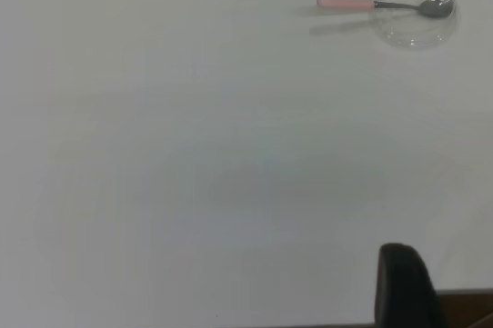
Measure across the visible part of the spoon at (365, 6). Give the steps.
Real size ≈ 13.7 cm
Opposite edges: (318, 6), (453, 7)
Size in pixels = √((453 - 318)² + (7 - 6)²) = 135 px
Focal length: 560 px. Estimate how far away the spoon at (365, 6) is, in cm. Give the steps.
Depth = focal length · real size / size in pixels = 560 · 13.7 / 135 = 56.8 cm
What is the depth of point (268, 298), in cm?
45.4
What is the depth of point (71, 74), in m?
0.550
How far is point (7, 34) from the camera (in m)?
0.571
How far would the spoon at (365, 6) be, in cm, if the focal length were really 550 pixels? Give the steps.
Depth = focal length · real size / size in pixels = 550 · 13.7 / 135 = 55.8 cm
